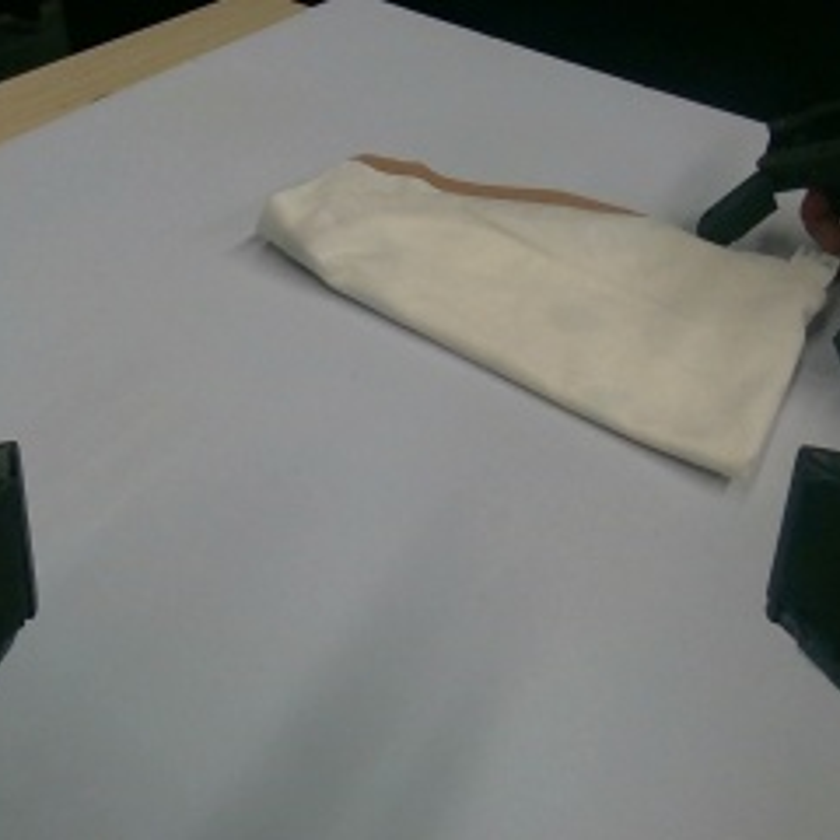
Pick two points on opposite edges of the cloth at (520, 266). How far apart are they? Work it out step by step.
Actual span ≈ 23.0 cm
Edges: (304, 183), (793, 373)
Apparent span = √((793 − 304)² + (373 − 183)²) = 525 px
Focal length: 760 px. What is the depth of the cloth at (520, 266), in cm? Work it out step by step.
Distance = focal length × actual span ÷ apparent span = 760 × 23.0 ÷ 525 = 33.3 cm
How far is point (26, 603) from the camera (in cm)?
8.4
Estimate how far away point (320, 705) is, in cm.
21.5
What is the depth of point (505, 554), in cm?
25.6
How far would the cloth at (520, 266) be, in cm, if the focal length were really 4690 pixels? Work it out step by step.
Distance = focal length × actual span ÷ apparent span = 4690 × 23.0 ÷ 525 = 205.5 cm
